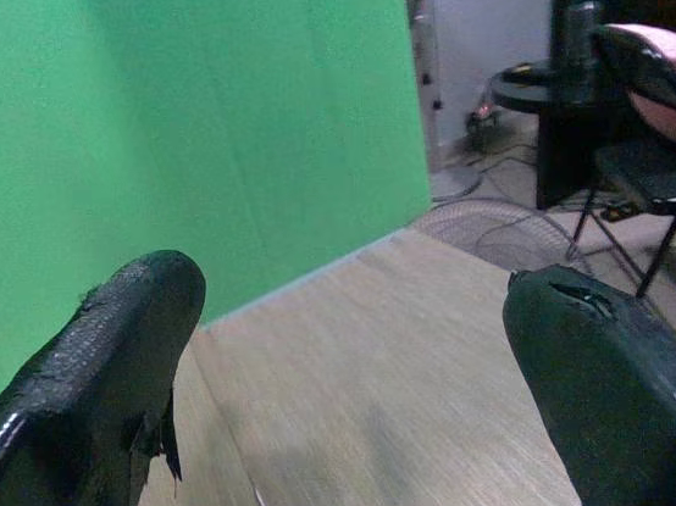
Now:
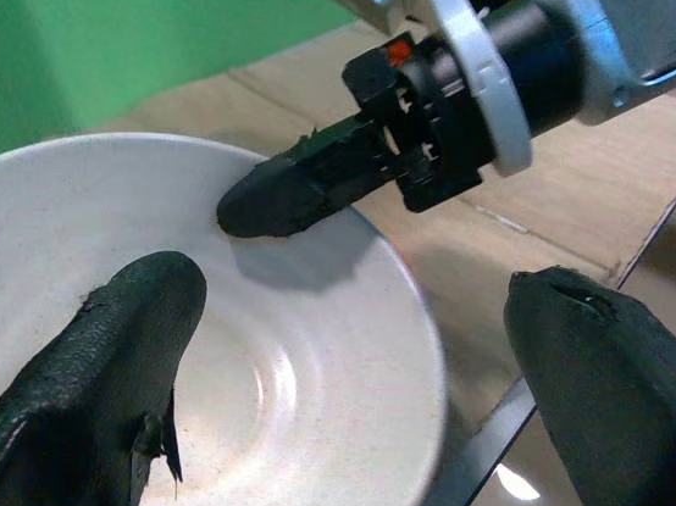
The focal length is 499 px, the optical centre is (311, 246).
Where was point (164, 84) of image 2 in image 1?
hidden
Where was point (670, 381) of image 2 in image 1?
on the gripper
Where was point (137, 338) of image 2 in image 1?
on the gripper
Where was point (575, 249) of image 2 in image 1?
out of view
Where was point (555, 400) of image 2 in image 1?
on the gripper
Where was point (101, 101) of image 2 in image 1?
hidden
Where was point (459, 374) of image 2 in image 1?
out of view
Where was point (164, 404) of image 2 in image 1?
on the gripper
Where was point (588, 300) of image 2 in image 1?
on the gripper
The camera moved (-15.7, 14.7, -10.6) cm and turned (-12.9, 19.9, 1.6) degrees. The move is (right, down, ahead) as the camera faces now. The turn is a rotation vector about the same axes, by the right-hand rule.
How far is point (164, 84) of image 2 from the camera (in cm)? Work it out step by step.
Match in image 1: hidden, so can't triangulate
Depth by eye ≈ 40.5 cm
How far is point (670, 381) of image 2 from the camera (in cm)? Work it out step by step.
Match in image 1: it moves with the camera, so can't triangulate
Depth by eye ≈ 6.3 cm
